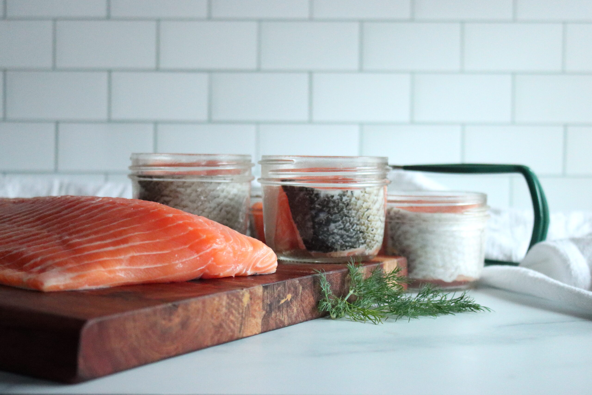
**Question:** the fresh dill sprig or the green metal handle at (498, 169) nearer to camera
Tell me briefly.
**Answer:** That would be the fresh dill sprig.

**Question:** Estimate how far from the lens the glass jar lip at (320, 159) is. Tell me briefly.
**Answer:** 56.4 cm from the camera.

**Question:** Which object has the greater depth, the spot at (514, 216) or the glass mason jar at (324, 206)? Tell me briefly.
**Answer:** The spot at (514, 216), I'd say.

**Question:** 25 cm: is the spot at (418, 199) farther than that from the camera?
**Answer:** Yes

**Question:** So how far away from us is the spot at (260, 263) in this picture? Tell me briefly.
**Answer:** Maybe 51.9 cm.

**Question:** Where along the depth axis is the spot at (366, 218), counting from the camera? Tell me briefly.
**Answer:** Somewhere near 56.2 cm.

